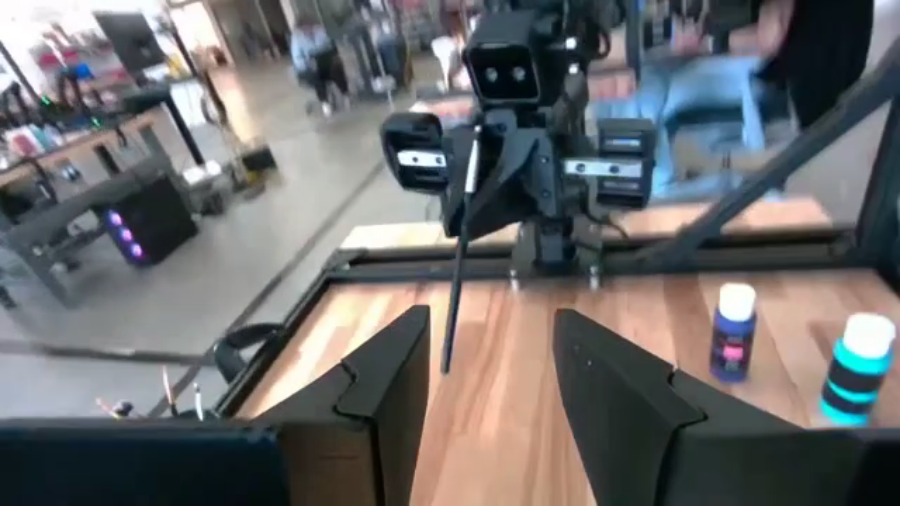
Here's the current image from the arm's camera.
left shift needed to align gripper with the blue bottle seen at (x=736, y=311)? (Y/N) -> N
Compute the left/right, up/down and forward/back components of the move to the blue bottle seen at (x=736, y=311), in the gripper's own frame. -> 9.6 inches to the right; 5.1 inches down; 10.7 inches forward
